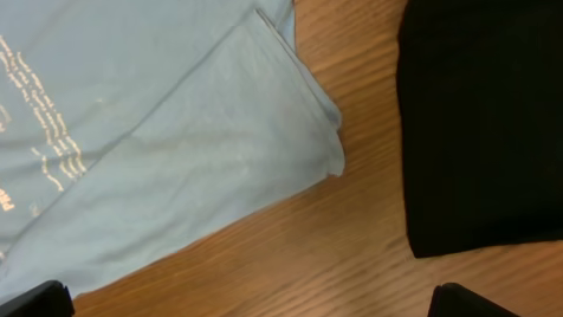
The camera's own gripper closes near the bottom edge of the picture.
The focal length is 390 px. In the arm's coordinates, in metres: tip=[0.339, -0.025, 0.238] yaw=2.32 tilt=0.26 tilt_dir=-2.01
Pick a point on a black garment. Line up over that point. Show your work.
Black garment: at (515, 64)
Going straight down, the gripper lands at: (279, 150)
Error right in the image ~ 0.181 m
Error up in the image ~ 0.072 m
Image right, in the arm's axes = (cos(yaw), sin(yaw)) = (cos(2.32), sin(2.32)) = (-0.681, 0.732)
Image up, in the arm's axes = (-sin(yaw), cos(yaw)) = (-0.732, -0.681)
Move = error right * image right + error up * image up = 0.181 * (-0.681, 0.732) + 0.072 * (-0.732, -0.681) = (-0.176, 0.083) m
New position = tip + move = (0.339, -0.025) + (-0.176, 0.083) = (0.163, 0.058) m
Distance to move = sqrt((-0.176)**2 + 0.083**2) = 0.195 m
Already lined up (within 0.02 m)? 0.195 >= 0.02, so no
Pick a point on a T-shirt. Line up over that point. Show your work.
T-shirt: at (107, 114)
Going straight down, the gripper lands at: (279, 150)
Error right in the image ~ -0.157 m
Error up in the image ~ 0.029 m
Image right, in the arm's axes = (cos(yaw), sin(yaw)) = (cos(2.32), sin(2.32)) = (-0.681, 0.732)
Image up, in the arm's axes = (-sin(yaw), cos(yaw)) = (-0.732, -0.681)
Move = error right * image right + error up * image up = -0.157 * (-0.681, 0.732) + 0.029 * (-0.732, -0.681) = (0.086, -0.135) m
New position = tip + move = (0.339, -0.025) + (0.086, -0.135) = (0.425, -0.160) m
Distance to move = sqrt(0.086**2 + (-0.135)**2) = 0.160 m
Already lined up (within 0.02 m)? 0.160 >= 0.02, so no
